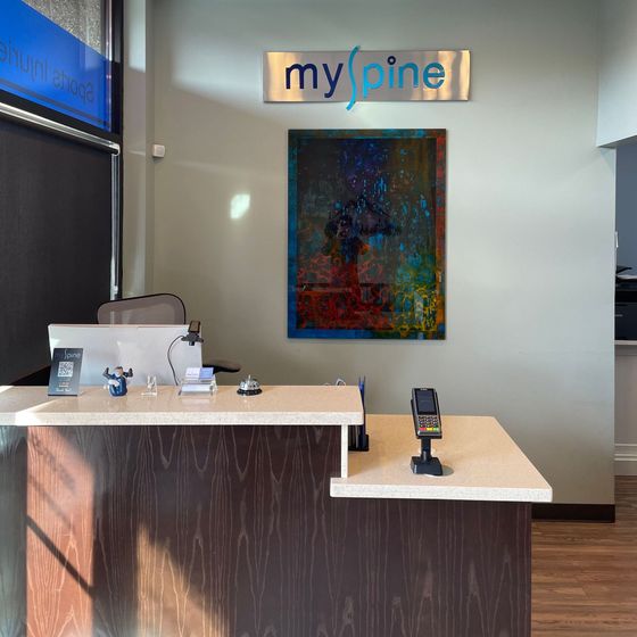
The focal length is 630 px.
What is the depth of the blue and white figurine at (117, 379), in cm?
218.0
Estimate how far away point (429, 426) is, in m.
2.043
